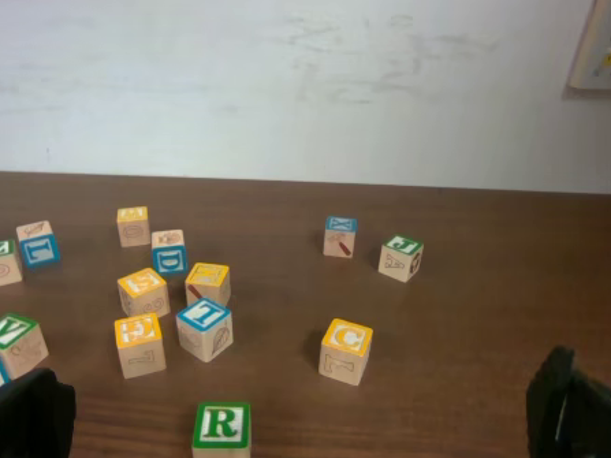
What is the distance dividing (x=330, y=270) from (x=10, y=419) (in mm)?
378

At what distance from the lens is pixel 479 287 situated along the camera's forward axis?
428mm

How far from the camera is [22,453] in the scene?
76mm

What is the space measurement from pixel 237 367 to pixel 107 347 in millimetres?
103

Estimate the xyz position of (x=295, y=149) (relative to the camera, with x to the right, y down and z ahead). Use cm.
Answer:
(-1.4, -10.8, 60.9)

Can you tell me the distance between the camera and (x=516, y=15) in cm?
53.3

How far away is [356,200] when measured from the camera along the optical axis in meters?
0.584

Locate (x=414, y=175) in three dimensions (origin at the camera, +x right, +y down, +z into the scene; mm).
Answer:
(151, -74, 629)

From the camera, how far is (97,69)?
0.551m

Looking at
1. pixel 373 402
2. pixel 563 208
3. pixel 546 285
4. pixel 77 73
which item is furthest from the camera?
pixel 563 208

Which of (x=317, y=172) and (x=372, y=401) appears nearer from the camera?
(x=372, y=401)

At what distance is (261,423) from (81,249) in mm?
283

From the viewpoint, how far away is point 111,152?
1.988ft

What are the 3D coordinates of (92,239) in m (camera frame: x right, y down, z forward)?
(-0.230, 0.012, 0.465)

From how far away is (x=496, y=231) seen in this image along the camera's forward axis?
0.531m

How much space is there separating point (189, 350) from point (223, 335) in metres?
0.029

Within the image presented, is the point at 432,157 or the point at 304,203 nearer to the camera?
the point at 304,203

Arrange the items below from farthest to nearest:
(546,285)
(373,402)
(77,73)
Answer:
(77,73) > (546,285) > (373,402)

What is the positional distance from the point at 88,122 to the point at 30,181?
4.66 inches

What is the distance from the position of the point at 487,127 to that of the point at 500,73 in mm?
69

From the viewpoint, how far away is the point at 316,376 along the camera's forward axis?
31.8 centimetres

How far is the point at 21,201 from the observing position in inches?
21.19

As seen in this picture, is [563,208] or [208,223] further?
[563,208]
